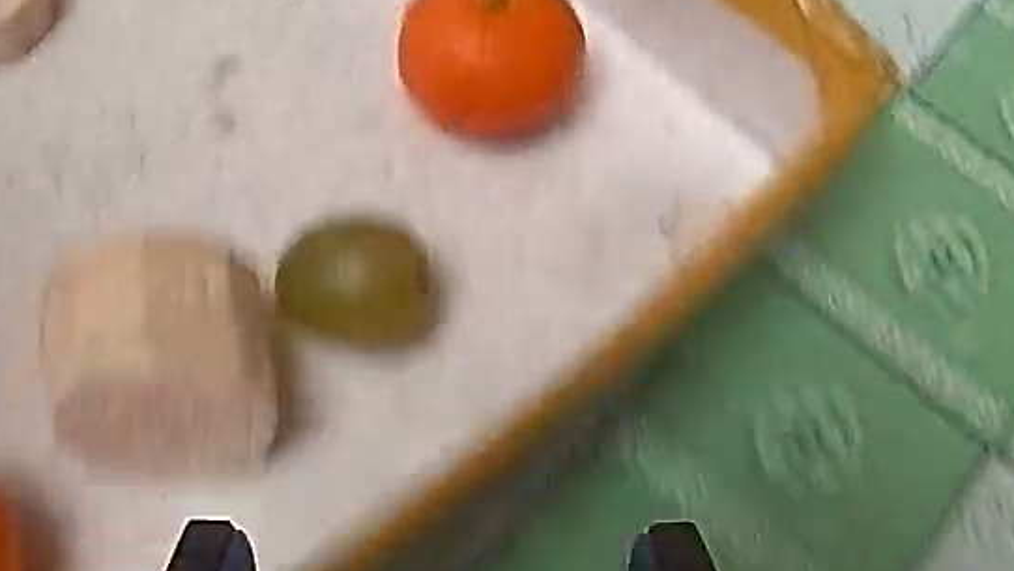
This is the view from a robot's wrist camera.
From the camera's view, which side of the green fruit at (x=358, y=281) faces away from the pale ridged block at (x=161, y=356), right or left, so a sideways reach there won't hit the pale ridged block at (x=161, y=356)?
Answer: right
With the photo rotated by two full turns, is the pale ridged block at (x=161, y=356) to the left or right of the green fruit at (x=358, y=281)?
Answer: left
